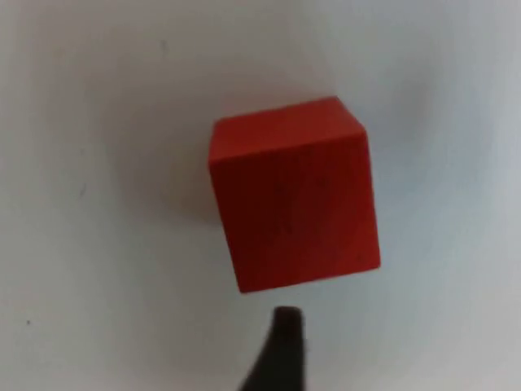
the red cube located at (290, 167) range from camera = 15cm.
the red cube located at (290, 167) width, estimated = 5cm.
